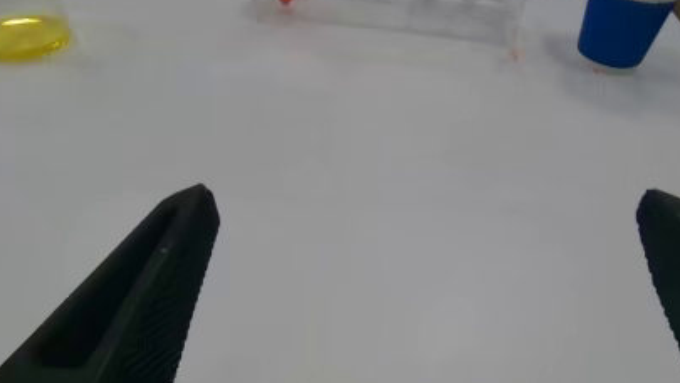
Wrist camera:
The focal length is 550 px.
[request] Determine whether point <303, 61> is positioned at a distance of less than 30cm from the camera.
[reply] No.
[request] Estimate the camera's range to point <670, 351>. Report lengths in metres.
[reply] 0.258m.
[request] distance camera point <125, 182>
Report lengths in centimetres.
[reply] 34.1cm.
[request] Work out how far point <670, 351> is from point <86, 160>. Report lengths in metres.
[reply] 0.354m.
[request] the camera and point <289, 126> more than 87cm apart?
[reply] No.
